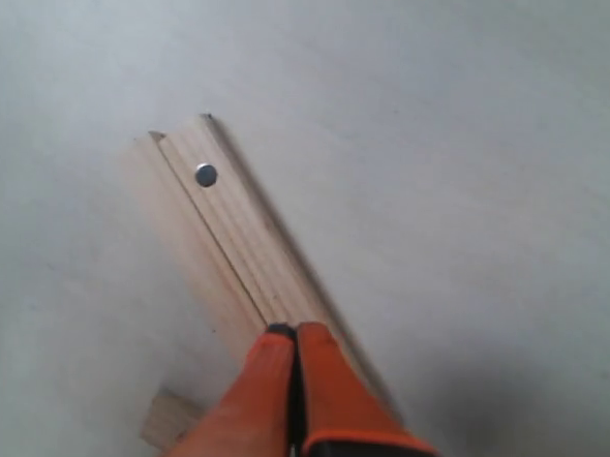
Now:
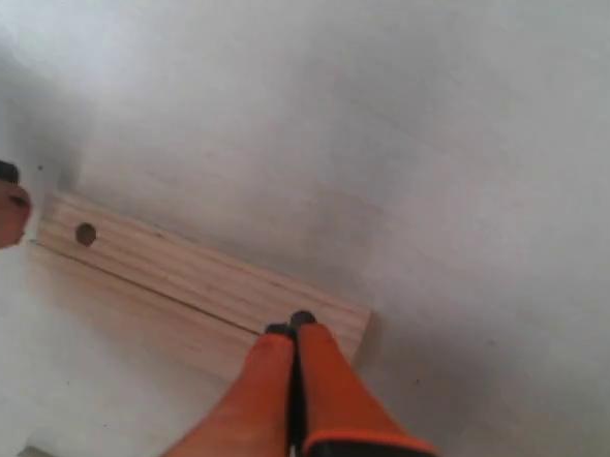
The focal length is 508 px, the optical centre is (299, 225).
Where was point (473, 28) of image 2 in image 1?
out of view
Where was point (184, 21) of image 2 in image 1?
out of view
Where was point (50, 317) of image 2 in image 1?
[201, 264]
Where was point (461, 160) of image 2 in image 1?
out of view
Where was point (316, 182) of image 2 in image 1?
[520, 156]
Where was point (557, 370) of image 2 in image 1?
out of view
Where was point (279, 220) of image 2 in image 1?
[469, 192]
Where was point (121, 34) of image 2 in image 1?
out of view
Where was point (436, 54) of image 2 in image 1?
out of view
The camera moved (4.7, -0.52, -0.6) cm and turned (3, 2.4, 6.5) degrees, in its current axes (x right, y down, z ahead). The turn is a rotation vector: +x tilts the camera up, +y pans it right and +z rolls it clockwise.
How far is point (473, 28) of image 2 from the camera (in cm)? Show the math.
Match in image 1: out of view, so can't triangulate
Estimated depth ≈ 13.7 cm
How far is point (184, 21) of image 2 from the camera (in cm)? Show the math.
Match in image 1: out of view, so can't triangulate
Estimated depth ≈ 15.5 cm
